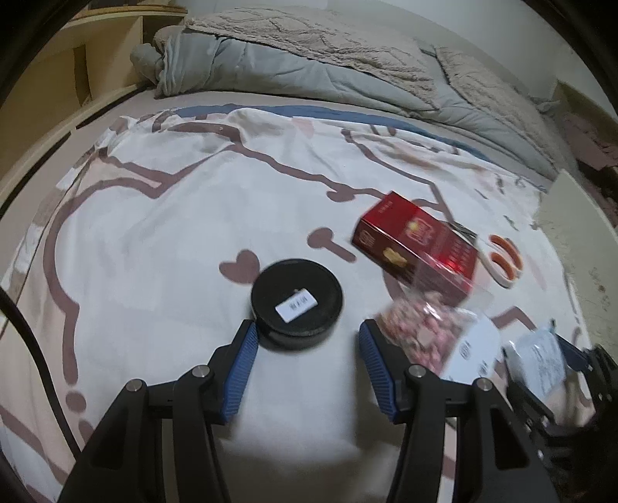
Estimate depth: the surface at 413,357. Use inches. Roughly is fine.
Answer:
4 in
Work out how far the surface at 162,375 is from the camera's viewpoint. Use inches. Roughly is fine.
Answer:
3 in
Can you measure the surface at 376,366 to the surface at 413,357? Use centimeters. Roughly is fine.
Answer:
4 cm
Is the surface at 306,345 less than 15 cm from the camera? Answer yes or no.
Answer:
Yes
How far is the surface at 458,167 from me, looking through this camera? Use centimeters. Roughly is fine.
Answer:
25 cm
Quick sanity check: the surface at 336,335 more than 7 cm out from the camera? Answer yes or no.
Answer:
Yes
